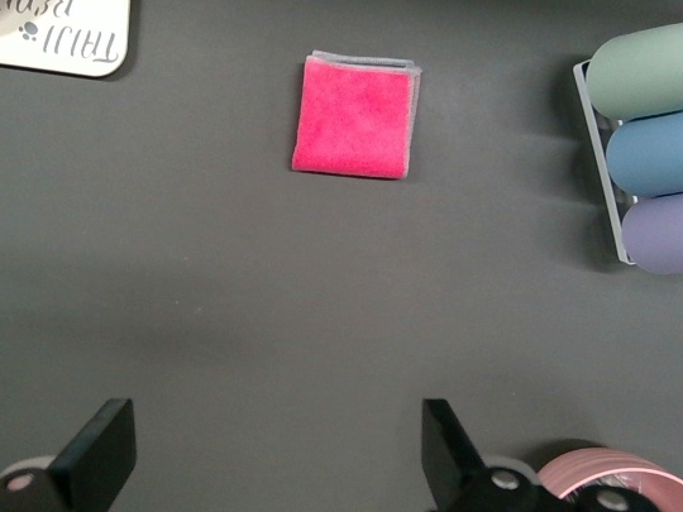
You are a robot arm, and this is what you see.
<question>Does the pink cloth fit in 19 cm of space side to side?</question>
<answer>yes</answer>
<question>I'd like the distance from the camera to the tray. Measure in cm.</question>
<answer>50.7 cm</answer>
